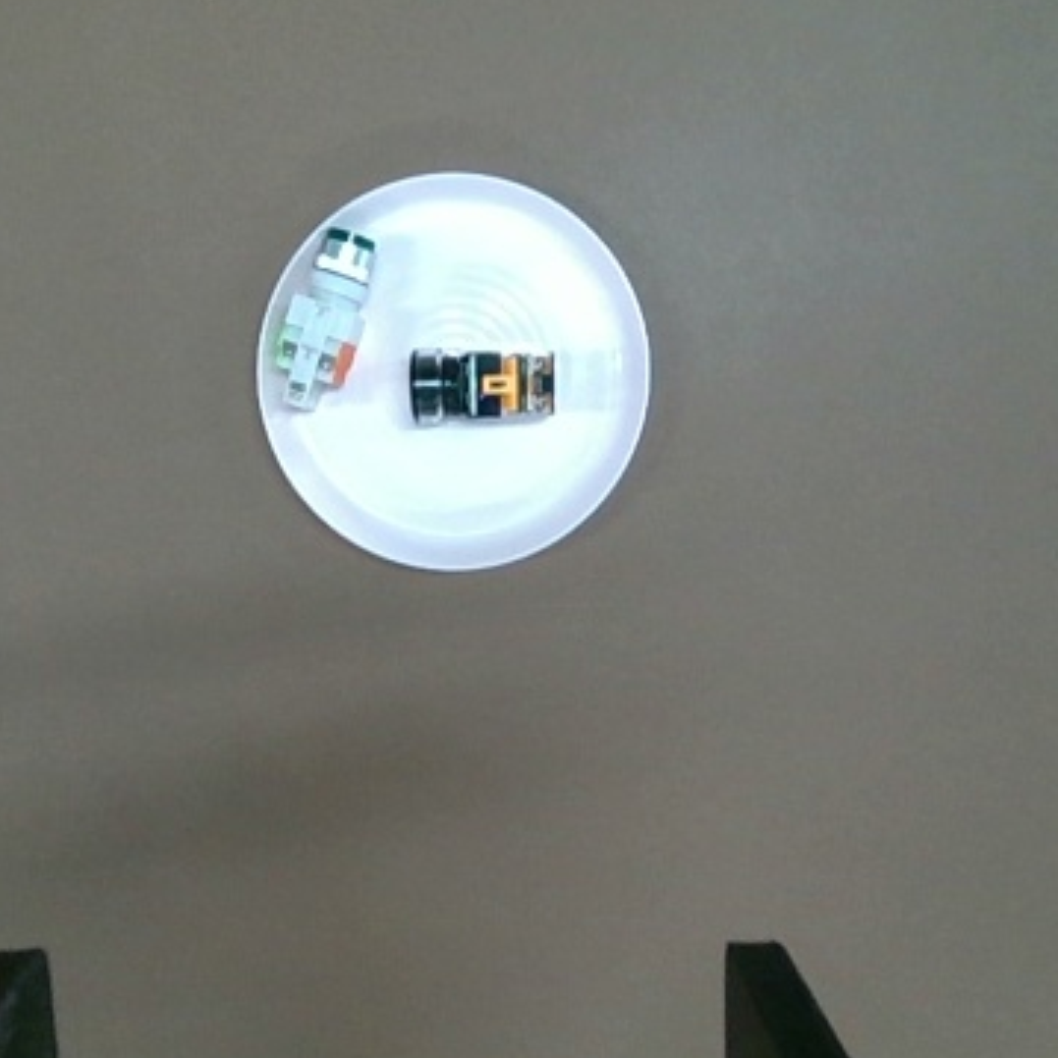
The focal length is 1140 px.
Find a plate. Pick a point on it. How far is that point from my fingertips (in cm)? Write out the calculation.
Where the fingertips would meet: at (388, 968), depth ~ 16.4 cm
Plate: at (487, 266), depth ~ 54.0 cm
Ahead = object depth - fingertip depth = 54.0 - 16.4 = 37.6 cm
Right of the fingertips ~ 2.2 cm
Down from the fingertips ~ -19.5 cm
Distance = sqrt(ahead**2 + right**2 + down**2) = sqrt(37.6**2 + 2.2**2 + (-19.5)**2) = 42.4 cm
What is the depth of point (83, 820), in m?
0.59
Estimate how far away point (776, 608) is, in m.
0.56
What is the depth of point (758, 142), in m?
0.53
